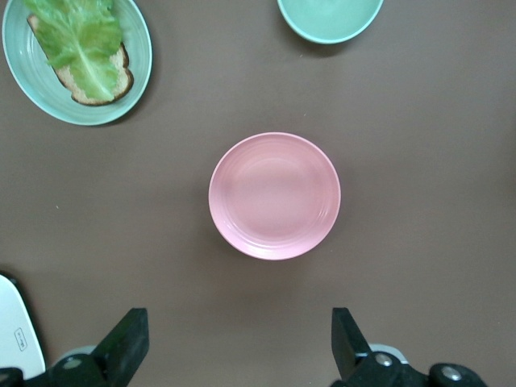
To get the tool pointing straight at the pink plate seen at x=275, y=187, which way do I go and by how much? Reply in plain English. Answer: Relative to where the gripper currently aims, the pink plate seen at x=275, y=187 lies 3cm right and 5cm up.
How much does the wrist need to advance for the fingertips to be even with the pink plate seen at x=275, y=187? Reply in plain English. Answer: Looking down the gripper's axis, the fingertips are behind the pink plate seen at x=275, y=187 by 33cm.
